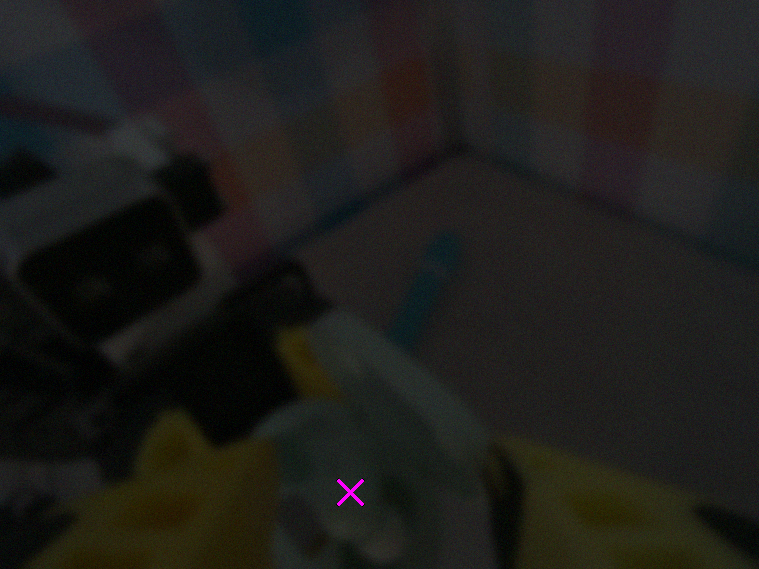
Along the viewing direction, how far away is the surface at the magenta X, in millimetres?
Estimated at 107 millimetres.
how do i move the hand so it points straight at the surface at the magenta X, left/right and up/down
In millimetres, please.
Move the gripper 7 millimetres left and 18 millimetres down.
